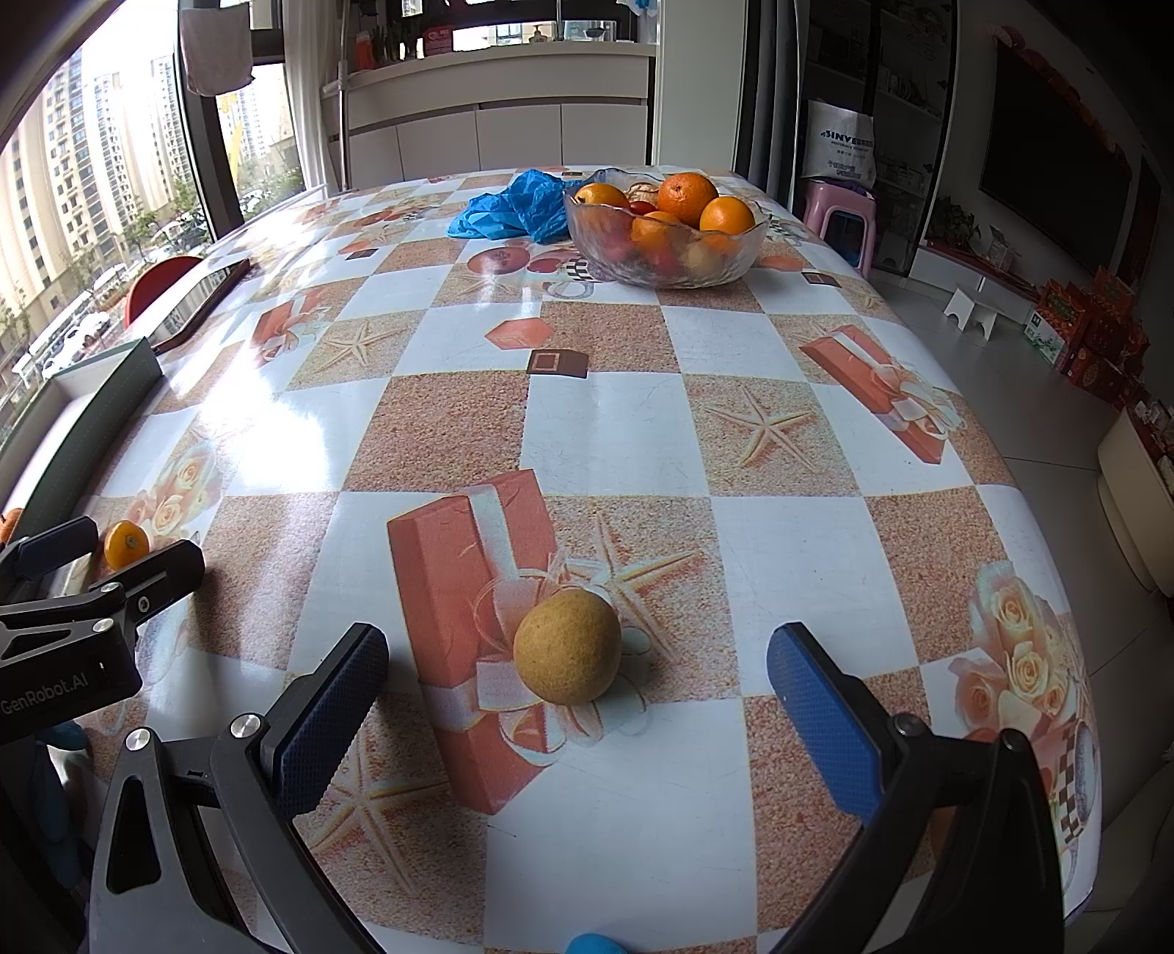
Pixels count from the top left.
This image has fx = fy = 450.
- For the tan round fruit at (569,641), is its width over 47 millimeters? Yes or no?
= No.
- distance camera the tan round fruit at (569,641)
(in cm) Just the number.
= 9.3
